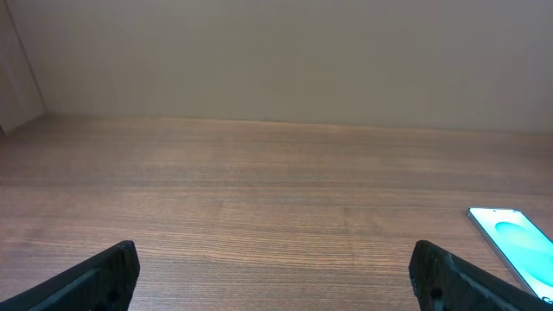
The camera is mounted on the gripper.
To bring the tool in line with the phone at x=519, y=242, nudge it right.
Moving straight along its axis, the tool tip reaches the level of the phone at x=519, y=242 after 0.174 meters.
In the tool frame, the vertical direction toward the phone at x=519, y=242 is down.
